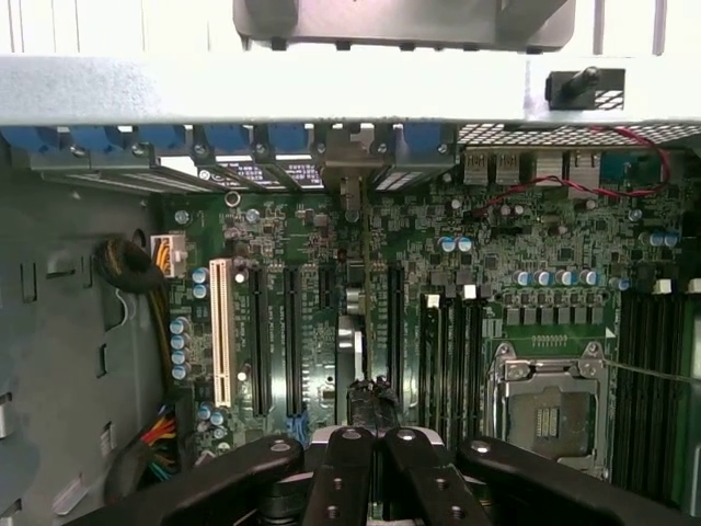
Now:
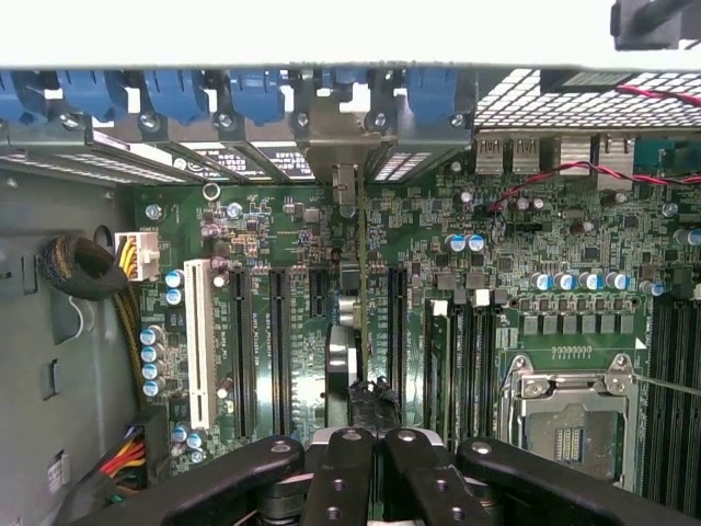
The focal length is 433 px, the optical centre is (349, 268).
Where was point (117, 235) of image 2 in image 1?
[153, 237]
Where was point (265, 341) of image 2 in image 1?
[279, 331]
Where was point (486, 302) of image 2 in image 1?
[474, 296]
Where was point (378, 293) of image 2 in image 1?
[379, 288]
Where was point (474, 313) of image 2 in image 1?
[463, 306]
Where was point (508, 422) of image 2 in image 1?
[493, 402]
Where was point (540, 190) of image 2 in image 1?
[521, 197]
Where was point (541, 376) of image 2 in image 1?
[522, 361]
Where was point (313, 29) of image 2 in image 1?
[336, 96]
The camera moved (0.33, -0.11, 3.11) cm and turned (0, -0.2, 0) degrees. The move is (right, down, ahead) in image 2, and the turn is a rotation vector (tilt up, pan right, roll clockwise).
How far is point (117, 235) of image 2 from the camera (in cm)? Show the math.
In image 1: (153, 237)
Lens distortion: small
Corrected for the turn = (153, 237) rotated by (0, 0.2, 0) degrees = (155, 237)
Disparity in x = 155 − 117 = 38 px
Pixels from centre = 155 − 349 = -194 px
Depth = (focal length × move right − pixels from centre × move ahead) ÷ disparity = (433 × 0.33 − (-194) × 3.11) ÷ 38 = (142.89 − (-603.34)) ÷ 38 = 746.23 ÷ 38 = 19.6 cm
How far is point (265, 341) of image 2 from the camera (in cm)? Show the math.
In image 1: (279, 331)
Lens distortion: small
Corrected for the turn = (279, 331) rotated by (0, 0.2, 0) degrees = (281, 331)
Disparity in x = 281 − 265 = 16 px
Pixels from centre = 281 − 349 = -68 px
Depth = (focal length × move right − pixels from centre × move ahead) ÷ disparity = (433 × 0.33 − (-68) × 3.11) ÷ 16 = (142.89 − (-211.48)) ÷ 16 = 354.37 ÷ 16 = 22.1 cm
